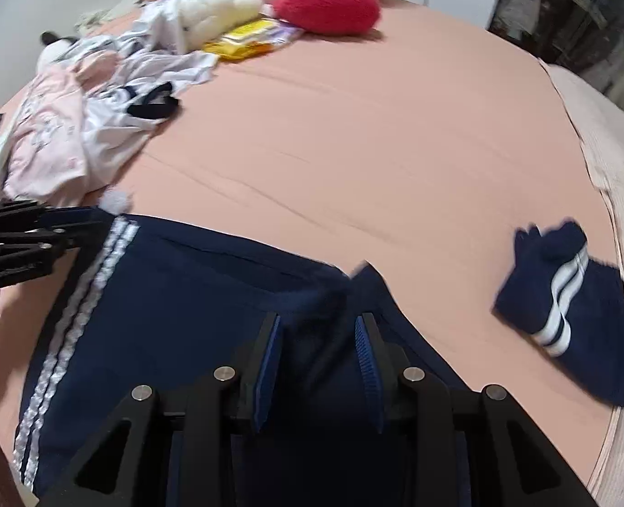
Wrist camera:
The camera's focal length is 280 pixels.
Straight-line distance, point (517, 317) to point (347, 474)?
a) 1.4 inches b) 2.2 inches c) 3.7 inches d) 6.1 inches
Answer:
d)
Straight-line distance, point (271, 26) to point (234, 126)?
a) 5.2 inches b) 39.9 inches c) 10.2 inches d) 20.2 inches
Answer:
c)
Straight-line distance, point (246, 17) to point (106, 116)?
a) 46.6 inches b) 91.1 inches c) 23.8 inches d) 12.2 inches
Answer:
d)
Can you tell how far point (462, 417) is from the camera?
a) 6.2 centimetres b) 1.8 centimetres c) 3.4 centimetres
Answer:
a)
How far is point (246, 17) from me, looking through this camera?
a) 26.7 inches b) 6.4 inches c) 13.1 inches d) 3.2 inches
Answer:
c)
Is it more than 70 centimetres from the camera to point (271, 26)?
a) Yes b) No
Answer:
b)
